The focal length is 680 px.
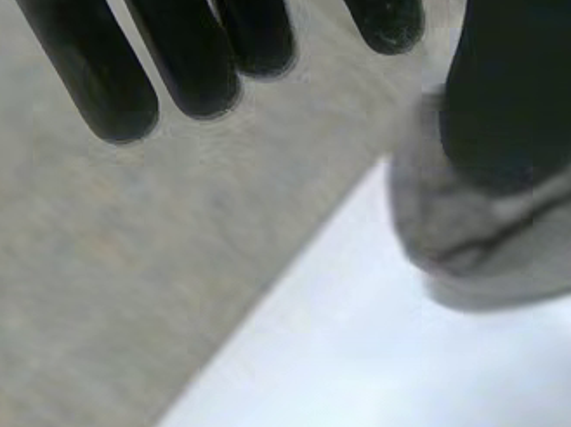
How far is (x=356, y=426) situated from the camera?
1.405 ft

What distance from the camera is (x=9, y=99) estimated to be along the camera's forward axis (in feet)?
2.08

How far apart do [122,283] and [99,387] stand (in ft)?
0.34

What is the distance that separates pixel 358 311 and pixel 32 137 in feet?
1.14

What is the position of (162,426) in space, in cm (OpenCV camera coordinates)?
(-12.0, 20.6, 69.3)

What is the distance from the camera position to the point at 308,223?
27.87 inches

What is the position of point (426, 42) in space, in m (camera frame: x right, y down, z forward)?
(0.150, -0.182, 0.706)

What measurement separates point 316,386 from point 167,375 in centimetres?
25.0

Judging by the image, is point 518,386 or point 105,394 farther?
point 105,394

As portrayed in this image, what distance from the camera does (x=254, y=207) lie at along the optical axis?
2.282 ft

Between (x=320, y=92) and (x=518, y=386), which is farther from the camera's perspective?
(x=320, y=92)

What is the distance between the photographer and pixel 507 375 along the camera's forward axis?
0.35 meters

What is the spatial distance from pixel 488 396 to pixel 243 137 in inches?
15.65

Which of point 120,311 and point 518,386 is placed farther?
point 120,311

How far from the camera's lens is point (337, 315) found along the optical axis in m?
0.55

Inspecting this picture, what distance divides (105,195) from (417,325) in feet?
1.15

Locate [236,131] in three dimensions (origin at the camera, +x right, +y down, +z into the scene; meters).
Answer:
(-0.048, -0.083, 0.680)

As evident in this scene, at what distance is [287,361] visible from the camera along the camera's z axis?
56.5cm

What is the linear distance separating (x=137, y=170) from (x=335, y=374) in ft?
0.96

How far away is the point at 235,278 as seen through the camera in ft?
2.31

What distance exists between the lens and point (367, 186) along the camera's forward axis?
0.69 meters
